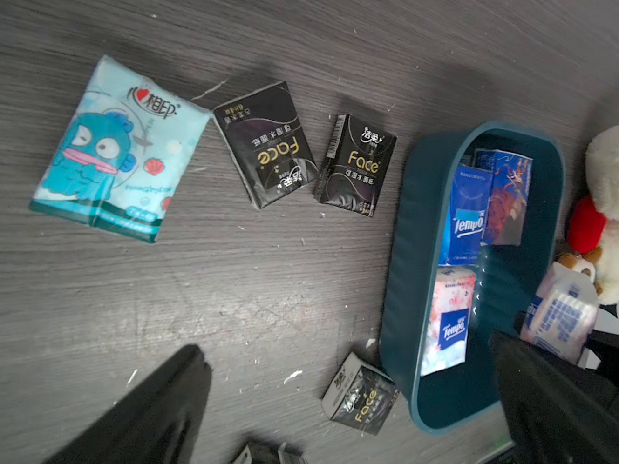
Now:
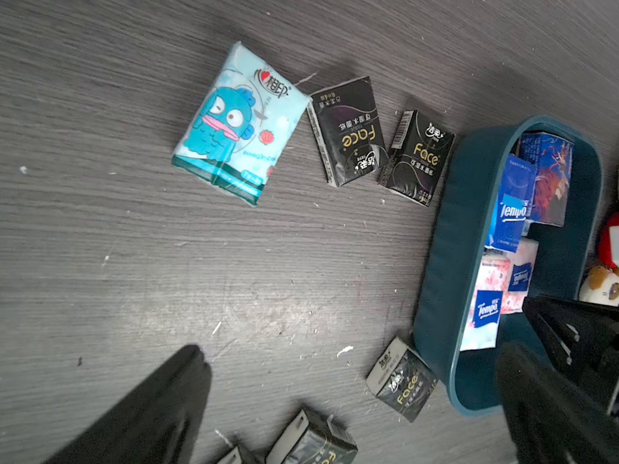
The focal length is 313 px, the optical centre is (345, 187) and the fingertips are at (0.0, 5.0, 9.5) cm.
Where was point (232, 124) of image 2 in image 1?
[105, 156]
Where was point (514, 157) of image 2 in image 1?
[465, 167]
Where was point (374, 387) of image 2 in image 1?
[328, 409]
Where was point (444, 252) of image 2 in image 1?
[397, 268]
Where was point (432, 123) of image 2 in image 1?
[368, 127]
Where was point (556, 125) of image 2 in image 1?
[511, 129]
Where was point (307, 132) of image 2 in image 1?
[220, 149]
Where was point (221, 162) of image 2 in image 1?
[99, 200]
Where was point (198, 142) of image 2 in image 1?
[61, 181]
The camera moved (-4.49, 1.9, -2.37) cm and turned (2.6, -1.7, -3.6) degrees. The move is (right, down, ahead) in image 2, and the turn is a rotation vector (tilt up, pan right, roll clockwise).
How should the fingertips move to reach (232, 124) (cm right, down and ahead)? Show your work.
Match in image 1: (105, 156)
Lens distortion: small
Corrected for the turn = (105, 156) rotated by (-2.6, 1.7, 3.6) degrees = (122, 156)
Disparity in x = 122 - 232 = -110 px
Pixels from centre = 122 - 345 = -223 px
Depth = (focal length × move right - pixels from centre × move ahead) / disparity = (313 × (-4.49) - (-223) × (-2.37)) / (-110) = (-1405.37 - 528.51) / (-110) = -1933.88 / (-110) = 17.6 cm
Right of the camera ≈ -6.4 cm
Down from the camera ≈ -3.3 cm
From the fingertips = (right, down, depth) - fingertips = (-6.4, -3.3, 17.6) - (0.0, 5.0, 9.5) = (-6.4, -8.3, 8.1) cm
Between the fingers? no
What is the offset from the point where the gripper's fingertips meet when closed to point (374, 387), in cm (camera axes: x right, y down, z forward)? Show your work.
Match in image 1: (328, 409)
Lens distortion: small
Corrected for the turn = (328, 409) rotated by (-2.6, 1.7, 3.6) degrees = (322, 429)
Disparity in x = 322 - 374 = -52 px
Pixels from centre = 322 - 345 = -23 px
Depth = (focal length × move right - pixels from centre × move ahead) / disparity = (313 × (-4.49) - (-23) × (-2.37)) / (-52) = (-1405.37 - 54.51) / (-52) = -1459.88 / (-52) = 28.1 cm
Right of the camera ≈ 2.6 cm
Down from the camera ≈ 16.9 cm
From the fingertips = (right, down, depth) - fingertips = (2.6, 16.9, 28.1) - (0.0, 5.0, 9.5) = (2.6, 11.9, 18.6) cm
Between the fingers? no
